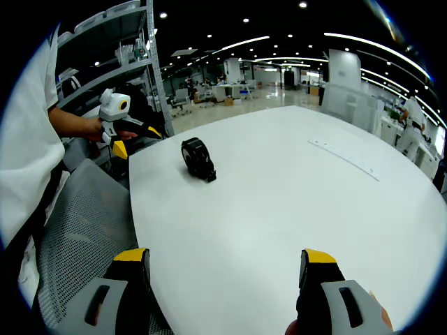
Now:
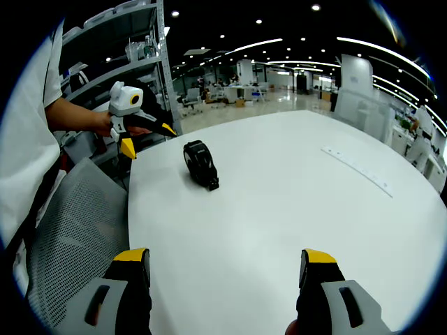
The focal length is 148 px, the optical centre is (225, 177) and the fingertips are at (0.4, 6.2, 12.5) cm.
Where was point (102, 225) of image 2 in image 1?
[107, 221]
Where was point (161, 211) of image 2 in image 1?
[161, 206]
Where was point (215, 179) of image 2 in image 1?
[212, 172]
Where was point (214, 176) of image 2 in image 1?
[211, 169]
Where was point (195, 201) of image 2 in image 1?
[193, 195]
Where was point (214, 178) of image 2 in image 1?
[212, 171]
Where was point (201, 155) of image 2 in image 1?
[199, 151]
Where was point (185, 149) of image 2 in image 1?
[183, 145]
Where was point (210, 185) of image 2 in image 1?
[208, 178]
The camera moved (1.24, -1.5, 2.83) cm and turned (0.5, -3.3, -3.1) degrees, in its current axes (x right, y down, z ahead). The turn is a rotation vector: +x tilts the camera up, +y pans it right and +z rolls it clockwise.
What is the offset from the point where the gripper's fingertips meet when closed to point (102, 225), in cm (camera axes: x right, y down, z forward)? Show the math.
In image 1: (107, 221)
Lens distortion: too large to triangulate
Depth by eye ≈ 20.8 cm
Right of the camera ≈ -24.8 cm
Down from the camera ≈ 9.6 cm
From the fingertips = (right, down, depth) − fingertips = (-24.8, 9.6, 20.8) − (0.4, 6.2, 12.5) = (-25.2, 3.4, 8.3) cm
Is that point where the fingertips would close? no
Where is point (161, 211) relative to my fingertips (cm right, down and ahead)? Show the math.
In image 1: (161, 206)
Lens distortion: too large to triangulate
Depth by eye ≈ 26.6 cm
Right of the camera ≈ -12.6 cm
Down from the camera ≈ 6.6 cm
From the fingertips = (right, down, depth) − fingertips = (-12.6, 6.6, 26.6) − (0.4, 6.2, 12.5) = (-13.0, 0.4, 14.1) cm
Is that point where the fingertips would close? no
